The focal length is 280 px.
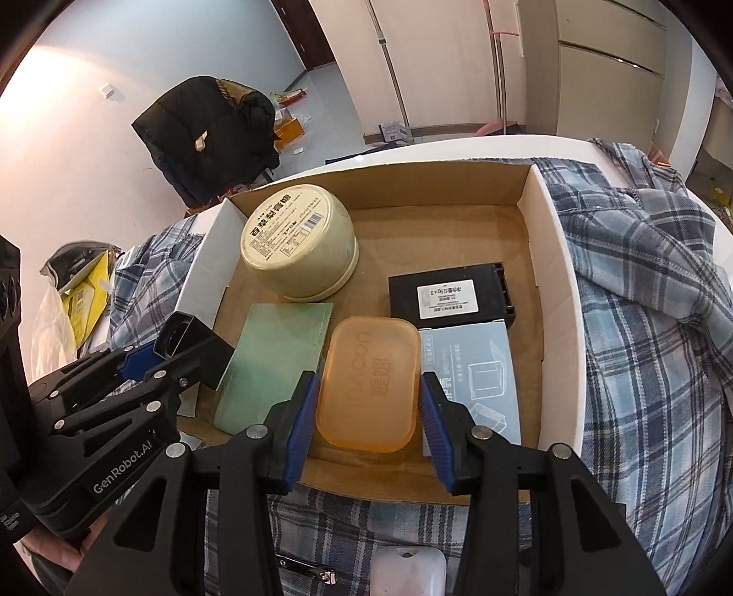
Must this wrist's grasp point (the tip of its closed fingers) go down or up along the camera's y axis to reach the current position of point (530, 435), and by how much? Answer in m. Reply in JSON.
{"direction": "down", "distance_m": 0.029}

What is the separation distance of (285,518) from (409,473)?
82mm

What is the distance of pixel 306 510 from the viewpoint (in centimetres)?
12.9

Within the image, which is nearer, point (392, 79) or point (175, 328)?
point (175, 328)

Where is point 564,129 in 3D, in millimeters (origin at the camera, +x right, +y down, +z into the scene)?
(787, -695, 736)

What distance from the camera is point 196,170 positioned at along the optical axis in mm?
1077

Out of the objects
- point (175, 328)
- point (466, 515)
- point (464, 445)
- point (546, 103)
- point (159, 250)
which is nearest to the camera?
point (464, 445)

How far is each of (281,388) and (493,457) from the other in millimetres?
127

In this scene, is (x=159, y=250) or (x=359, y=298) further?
(x=159, y=250)

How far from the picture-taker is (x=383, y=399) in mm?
113

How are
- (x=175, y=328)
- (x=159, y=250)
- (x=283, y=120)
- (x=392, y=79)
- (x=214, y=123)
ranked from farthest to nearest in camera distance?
(x=283, y=120) > (x=392, y=79) > (x=214, y=123) > (x=159, y=250) > (x=175, y=328)

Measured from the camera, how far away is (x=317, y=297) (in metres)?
0.18

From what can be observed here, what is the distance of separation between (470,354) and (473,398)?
0.02m

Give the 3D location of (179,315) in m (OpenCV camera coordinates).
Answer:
(-0.110, 0.006, 0.140)

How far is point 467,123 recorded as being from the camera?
1227 millimetres

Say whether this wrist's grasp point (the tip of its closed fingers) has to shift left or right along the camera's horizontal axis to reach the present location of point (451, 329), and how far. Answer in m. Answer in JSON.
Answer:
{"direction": "right", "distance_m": 0.041}

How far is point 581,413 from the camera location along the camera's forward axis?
8.2cm

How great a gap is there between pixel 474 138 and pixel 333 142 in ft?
5.54

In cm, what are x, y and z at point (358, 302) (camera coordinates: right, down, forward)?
(-0.5, -0.2, 17.6)

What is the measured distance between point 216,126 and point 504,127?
51.89 inches

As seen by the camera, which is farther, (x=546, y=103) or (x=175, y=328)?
(x=546, y=103)

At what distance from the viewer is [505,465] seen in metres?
0.06

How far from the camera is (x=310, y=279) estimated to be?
0.519ft

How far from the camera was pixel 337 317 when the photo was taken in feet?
0.57

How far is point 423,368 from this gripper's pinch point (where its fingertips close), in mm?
28

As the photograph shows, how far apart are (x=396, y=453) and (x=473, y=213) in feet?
0.52

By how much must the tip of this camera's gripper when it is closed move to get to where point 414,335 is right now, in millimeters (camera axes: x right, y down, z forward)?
(21, -23, -6)
